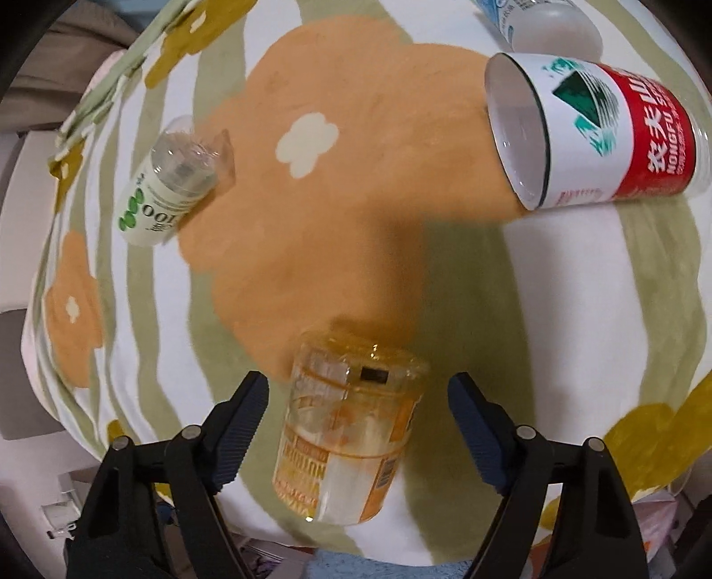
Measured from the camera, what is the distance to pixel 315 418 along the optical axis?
0.091 metres

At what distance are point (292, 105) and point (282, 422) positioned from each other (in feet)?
0.685

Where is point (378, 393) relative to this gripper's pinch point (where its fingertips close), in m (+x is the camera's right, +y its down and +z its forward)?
(0.007, -0.007, -0.041)

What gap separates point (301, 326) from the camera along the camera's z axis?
0.485 ft

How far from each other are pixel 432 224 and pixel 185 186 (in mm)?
159

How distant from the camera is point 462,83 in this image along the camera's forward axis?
103 mm

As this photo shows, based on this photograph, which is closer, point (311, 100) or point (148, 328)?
point (311, 100)

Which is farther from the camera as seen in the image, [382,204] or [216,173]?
[216,173]

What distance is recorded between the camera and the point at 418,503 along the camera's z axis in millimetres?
124

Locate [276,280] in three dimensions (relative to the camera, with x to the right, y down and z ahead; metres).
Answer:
(-0.045, -0.014, 0.150)

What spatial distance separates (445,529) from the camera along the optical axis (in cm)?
12.1

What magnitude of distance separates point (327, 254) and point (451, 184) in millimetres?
71

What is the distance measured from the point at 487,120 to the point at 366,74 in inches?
3.15

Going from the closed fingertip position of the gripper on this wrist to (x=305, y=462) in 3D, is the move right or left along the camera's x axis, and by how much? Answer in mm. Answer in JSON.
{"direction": "left", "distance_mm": 20}

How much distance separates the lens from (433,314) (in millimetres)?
121

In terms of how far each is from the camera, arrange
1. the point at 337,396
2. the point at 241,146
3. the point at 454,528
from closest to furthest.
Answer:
the point at 337,396
the point at 454,528
the point at 241,146

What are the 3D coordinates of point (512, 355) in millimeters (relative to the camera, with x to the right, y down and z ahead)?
(70, 22, 106)

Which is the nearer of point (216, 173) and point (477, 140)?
point (477, 140)

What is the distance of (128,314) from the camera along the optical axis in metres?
0.231

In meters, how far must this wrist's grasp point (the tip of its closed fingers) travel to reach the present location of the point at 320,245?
0.071

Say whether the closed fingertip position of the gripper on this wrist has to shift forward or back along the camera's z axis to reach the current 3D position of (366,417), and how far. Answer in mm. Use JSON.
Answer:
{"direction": "back", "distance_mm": 41}

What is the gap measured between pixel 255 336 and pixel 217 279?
49mm

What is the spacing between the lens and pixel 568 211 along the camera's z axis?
0.091 m

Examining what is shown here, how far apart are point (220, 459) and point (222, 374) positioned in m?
0.117

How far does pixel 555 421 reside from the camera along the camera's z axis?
0.095 metres

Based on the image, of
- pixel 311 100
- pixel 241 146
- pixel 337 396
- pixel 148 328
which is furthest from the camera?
pixel 148 328

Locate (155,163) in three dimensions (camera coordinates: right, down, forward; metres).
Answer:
(-0.131, -0.092, 0.125)
